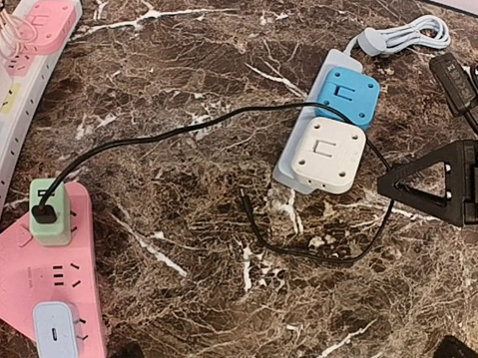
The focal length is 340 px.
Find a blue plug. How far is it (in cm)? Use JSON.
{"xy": [350, 92], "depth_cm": 32.8}
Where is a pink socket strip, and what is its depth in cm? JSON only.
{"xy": [20, 273], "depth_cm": 19.9}
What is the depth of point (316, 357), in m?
0.284
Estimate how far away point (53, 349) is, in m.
0.164
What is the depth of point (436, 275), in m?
0.348
